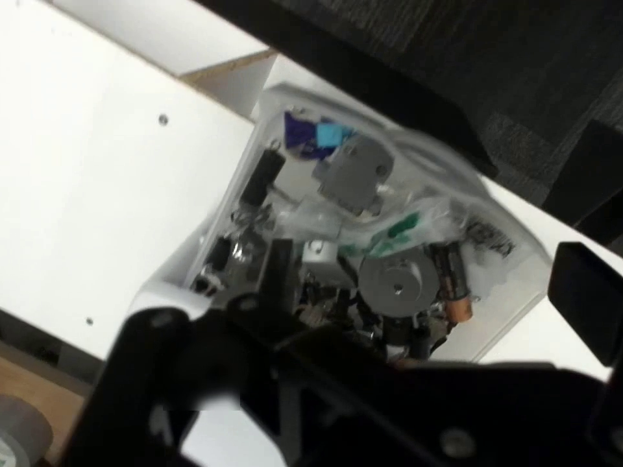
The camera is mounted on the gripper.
What depth would a depth sensor at the camera report for the surface at [450, 351]?
Answer:
It's 0.283 m away.
am i right that the surface at [350, 311] is further from camera than the surface at [437, 58]
Answer:
nope
Pick the farther one: the surface at [300, 179] or the surface at [115, 35].
Answer:
The surface at [115, 35], it's more distant.
